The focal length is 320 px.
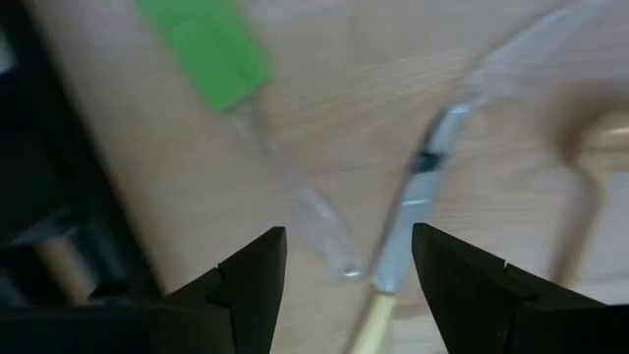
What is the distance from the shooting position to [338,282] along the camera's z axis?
0.621ft

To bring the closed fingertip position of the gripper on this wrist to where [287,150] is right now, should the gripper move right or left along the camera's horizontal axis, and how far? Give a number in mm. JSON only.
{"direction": "left", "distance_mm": 25}

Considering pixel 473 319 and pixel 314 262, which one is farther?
pixel 314 262

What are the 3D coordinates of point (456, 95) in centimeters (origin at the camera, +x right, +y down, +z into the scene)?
(6.3, -3.8, 14.4)

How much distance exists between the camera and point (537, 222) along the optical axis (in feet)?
0.56

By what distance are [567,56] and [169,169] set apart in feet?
0.62

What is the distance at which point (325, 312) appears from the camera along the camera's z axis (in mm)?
200

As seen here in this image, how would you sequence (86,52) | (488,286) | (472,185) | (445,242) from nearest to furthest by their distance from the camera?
1. (488,286)
2. (445,242)
3. (86,52)
4. (472,185)

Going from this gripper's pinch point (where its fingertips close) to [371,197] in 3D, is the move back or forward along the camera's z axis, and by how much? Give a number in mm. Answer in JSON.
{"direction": "forward", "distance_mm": 56}

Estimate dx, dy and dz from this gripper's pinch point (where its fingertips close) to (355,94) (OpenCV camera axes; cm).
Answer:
(0.7, -5.8, 3.4)

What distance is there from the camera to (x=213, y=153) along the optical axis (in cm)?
15.6

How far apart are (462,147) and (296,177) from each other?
83 millimetres

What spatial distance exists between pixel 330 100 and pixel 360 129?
0.064 ft

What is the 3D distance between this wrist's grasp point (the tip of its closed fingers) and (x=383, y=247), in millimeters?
77

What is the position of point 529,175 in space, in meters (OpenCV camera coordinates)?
(0.107, -0.002, 0.160)

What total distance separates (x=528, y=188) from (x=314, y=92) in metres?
0.12

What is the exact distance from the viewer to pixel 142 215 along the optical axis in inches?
6.73

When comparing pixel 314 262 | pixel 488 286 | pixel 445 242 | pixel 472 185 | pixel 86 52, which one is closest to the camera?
pixel 488 286

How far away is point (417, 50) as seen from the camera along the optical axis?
0.14m

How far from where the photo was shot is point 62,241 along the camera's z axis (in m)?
0.18

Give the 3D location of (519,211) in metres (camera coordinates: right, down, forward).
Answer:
(0.108, 0.017, 0.168)

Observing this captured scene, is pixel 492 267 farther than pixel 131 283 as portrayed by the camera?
No

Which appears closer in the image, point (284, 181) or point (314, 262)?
point (284, 181)

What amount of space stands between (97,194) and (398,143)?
147 millimetres

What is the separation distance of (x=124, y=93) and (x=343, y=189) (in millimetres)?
112

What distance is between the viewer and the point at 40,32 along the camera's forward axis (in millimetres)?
132

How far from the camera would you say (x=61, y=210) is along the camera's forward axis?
0.444 feet
